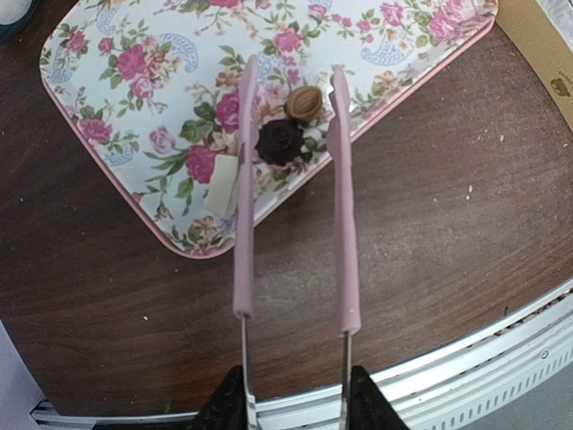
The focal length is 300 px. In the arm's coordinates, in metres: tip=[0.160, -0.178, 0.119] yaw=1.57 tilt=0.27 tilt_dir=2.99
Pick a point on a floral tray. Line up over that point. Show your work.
Floral tray: pixel (141, 75)
Spot straight below the gripper: (290, 275)
Error right in the picture ≈ -0.101 m
Error up in the picture ≈ 0.138 m
Picture right, in the arm's axes = (cos(yaw), sin(yaw)) = (cos(1.57), sin(1.57)) = (0.001, 1.000)
Picture up, in the arm's axes = (-sin(yaw), cos(yaw)) = (-1.000, 0.001)
Move = error right * picture right + error up * picture up = -0.101 * (0.001, 1.000) + 0.138 * (-1.000, 0.001) = (-0.138, -0.101) m
Goal = tip + move = (0.160, -0.178) + (-0.138, -0.101) = (0.022, -0.279) m
Length of the move = sqrt((-0.138)^2 + (-0.101)^2) = 0.171 m
Lined up already (within 0.02 m)? 0.171 >= 0.02, so no
